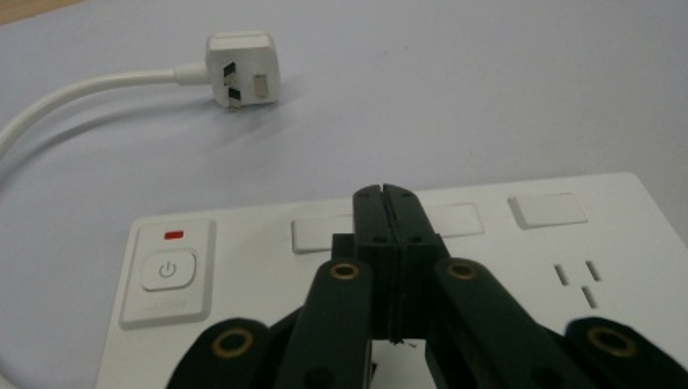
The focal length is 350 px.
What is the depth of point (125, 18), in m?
0.251
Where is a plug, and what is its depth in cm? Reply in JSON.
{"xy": [242, 65], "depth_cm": 18.1}
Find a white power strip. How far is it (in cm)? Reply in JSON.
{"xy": [571, 239], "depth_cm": 13.7}
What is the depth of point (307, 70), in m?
0.223
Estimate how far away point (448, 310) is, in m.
0.065
